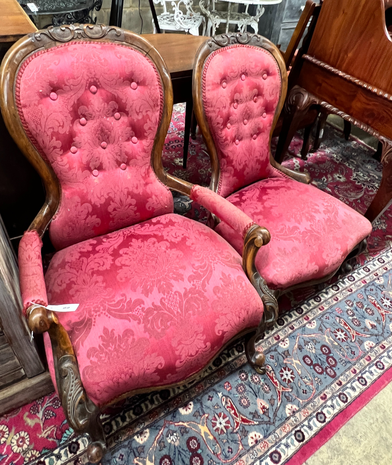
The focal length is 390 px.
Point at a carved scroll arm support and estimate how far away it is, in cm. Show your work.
Location: (263, 291)
Edges: (256, 224), (261, 374)
Apparent size = √((261 - 256)² + (374 - 224)²) = 150 px
Physical size ≈ 40.5 cm
Distance from the camera = focal length × physical size / apparent size = 390 × 40.5 / 150 = 105.3 cm
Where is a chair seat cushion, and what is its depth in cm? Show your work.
Location: (150, 302)
Edges: (46, 336), (245, 275)
Apparent size = √((245 - 46)² + (336 - 275)²) = 208 px
Physical size ≈ 51.1 cm
Distance from the camera = focal length × physical size / apparent size = 390 × 51.1 / 208 = 95.8 cm
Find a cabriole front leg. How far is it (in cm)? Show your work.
Location: (70, 381)
Edges: (37, 305), (100, 460)
Apparent size = √((100 - 37)² + (460 - 305)²) = 167 px
Physical size ≈ 36.5 cm
Distance from the camera = focal length × physical size / apparent size = 390 × 36.5 / 167 = 85.2 cm
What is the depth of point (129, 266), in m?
1.01
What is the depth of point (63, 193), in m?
1.04
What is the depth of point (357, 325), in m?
1.40
